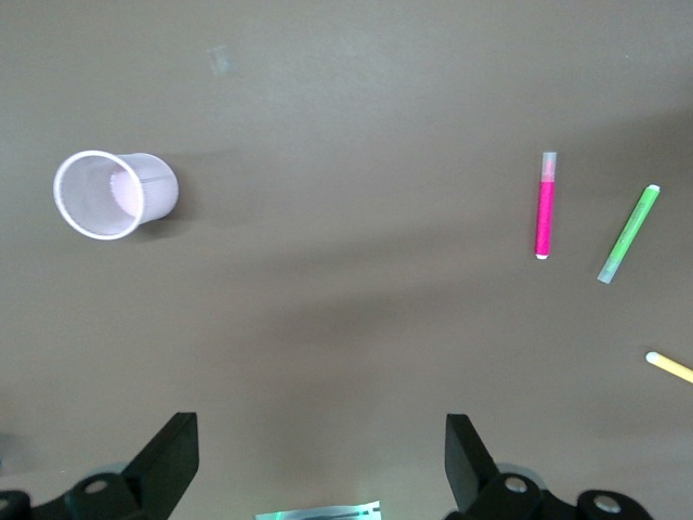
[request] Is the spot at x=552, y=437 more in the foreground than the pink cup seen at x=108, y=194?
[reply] nope
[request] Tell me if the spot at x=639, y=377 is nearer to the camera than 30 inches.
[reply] yep
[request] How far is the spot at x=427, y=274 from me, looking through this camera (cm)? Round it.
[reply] approximately 55 centimetres
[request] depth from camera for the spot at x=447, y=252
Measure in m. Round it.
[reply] approximately 0.54 metres
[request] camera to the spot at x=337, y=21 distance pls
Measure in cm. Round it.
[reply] approximately 47 centimetres
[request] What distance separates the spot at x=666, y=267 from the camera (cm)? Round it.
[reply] approximately 54 centimetres
